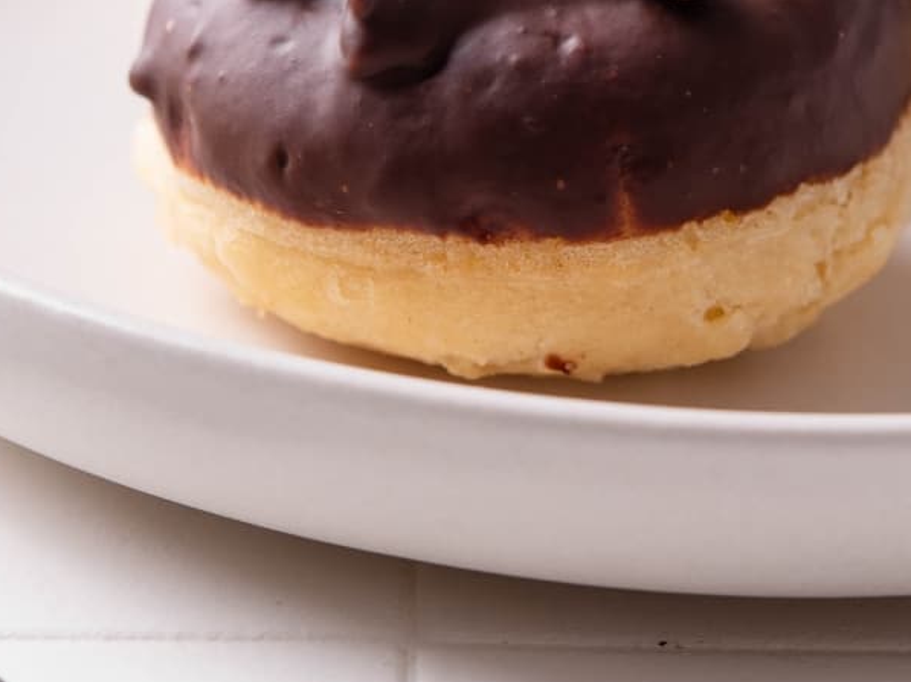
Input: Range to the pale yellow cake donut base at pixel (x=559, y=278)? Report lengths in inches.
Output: The pale yellow cake donut base at pixel (x=559, y=278) sits about 16 inches away.
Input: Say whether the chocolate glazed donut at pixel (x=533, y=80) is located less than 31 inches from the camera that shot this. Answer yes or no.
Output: Yes.
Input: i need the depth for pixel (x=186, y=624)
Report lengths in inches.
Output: That's 15 inches.
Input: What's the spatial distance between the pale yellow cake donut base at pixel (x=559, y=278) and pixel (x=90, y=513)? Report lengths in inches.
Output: Straight line: 2 inches.
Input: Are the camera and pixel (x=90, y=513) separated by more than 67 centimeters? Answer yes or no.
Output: No.
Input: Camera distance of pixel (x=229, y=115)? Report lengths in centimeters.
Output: Somewhere near 40 centimeters.
